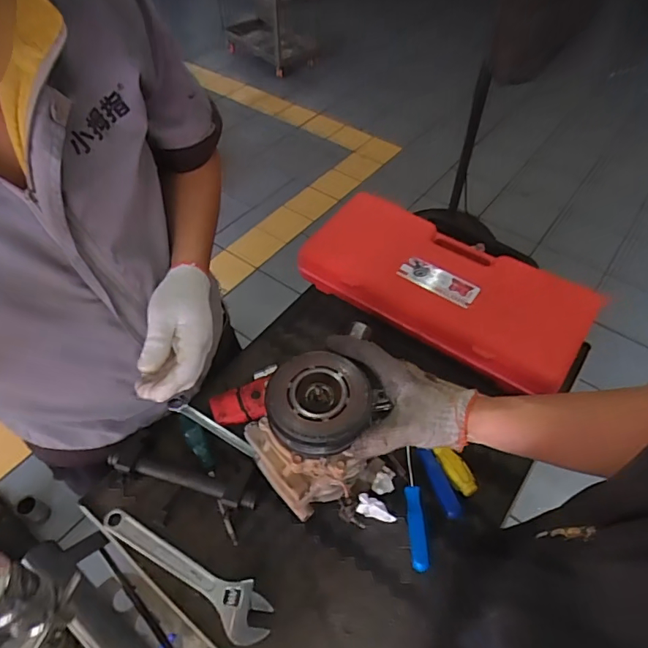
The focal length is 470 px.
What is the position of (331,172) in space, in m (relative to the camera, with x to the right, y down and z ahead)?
(0.043, -0.858, 2.679)

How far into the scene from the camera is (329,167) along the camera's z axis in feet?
8.93

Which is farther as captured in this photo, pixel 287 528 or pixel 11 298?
pixel 287 528

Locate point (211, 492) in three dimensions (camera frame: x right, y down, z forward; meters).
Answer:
(-0.147, 0.219, 0.617)

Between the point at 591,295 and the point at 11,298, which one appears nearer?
the point at 11,298

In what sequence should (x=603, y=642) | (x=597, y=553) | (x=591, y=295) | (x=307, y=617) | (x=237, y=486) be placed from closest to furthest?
(x=603, y=642), (x=597, y=553), (x=307, y=617), (x=237, y=486), (x=591, y=295)

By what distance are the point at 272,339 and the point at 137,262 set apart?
308 millimetres

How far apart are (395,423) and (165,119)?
16.80 inches

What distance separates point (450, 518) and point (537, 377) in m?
0.24

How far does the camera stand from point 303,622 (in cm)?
53.5

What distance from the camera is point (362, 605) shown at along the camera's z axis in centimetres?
54.6

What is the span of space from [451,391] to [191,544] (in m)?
0.37

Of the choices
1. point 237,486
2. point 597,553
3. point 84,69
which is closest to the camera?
point 597,553

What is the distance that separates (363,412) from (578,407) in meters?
0.21

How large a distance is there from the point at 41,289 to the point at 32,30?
8.70 inches

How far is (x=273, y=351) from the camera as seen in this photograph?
0.77m

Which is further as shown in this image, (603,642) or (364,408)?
(364,408)

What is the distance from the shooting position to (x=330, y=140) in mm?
2734

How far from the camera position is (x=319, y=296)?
859 mm

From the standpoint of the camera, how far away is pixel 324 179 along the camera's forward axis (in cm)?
254.0

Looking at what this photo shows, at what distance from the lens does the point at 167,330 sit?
510mm

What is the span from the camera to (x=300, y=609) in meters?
0.54

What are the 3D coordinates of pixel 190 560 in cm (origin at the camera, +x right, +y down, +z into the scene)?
(-16.1, 28.6, 57.3)
